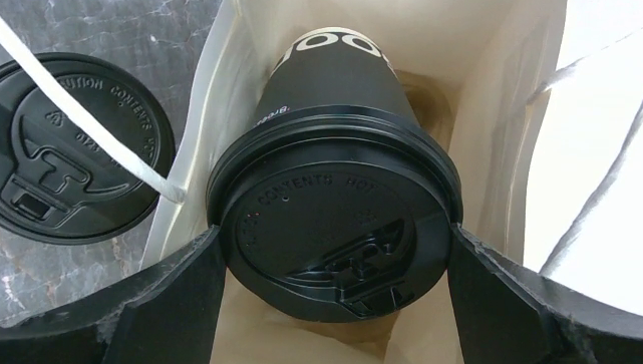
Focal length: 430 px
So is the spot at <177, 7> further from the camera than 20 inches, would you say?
No
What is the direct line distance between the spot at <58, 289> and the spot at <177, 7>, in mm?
Close to 221 millimetres.
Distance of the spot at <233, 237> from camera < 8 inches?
Yes
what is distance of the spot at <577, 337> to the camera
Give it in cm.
It's roughly 6 centimetres from the lens.
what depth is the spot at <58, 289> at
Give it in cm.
30 centimetres or so.
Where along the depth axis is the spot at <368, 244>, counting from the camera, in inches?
It's about 6 inches away.
